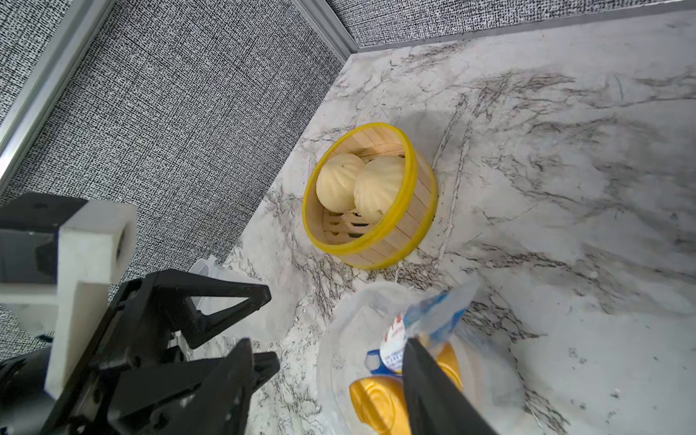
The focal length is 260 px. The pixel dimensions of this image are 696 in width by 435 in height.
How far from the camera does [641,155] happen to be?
0.723 feet

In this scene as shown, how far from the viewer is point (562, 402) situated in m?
0.195

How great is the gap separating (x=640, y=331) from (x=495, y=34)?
1.129 ft

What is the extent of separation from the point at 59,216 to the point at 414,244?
11.07 inches

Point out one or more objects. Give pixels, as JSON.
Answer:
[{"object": "toothpaste tube", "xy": [438, 311]}]

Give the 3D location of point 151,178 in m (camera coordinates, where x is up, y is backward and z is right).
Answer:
(0.076, -0.519, -0.412)

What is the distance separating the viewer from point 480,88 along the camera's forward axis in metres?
0.341

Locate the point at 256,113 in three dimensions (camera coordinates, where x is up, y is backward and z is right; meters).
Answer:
(0.228, -0.594, -0.216)

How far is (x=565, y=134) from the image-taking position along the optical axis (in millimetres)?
259

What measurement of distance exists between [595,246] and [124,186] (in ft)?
2.297

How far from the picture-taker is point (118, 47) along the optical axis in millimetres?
422

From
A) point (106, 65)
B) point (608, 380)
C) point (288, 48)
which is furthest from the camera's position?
point (288, 48)

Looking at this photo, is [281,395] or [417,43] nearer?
[281,395]

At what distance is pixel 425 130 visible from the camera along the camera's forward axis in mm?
369

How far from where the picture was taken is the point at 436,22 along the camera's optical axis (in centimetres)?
44.0

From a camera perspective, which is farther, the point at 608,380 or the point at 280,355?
the point at 280,355

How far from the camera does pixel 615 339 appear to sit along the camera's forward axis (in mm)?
192

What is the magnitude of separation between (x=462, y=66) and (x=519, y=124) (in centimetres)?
13.6
